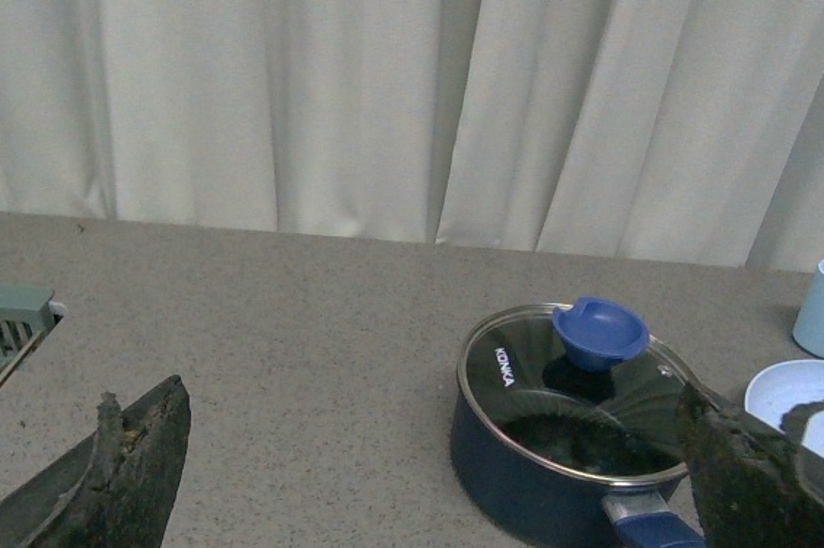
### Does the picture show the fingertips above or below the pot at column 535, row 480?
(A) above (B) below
(A)

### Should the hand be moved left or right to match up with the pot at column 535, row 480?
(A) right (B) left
(A)

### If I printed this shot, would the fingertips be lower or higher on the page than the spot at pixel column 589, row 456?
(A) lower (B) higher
(B)

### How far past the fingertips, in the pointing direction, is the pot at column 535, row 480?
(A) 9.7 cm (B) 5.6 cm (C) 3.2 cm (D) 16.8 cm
(D)

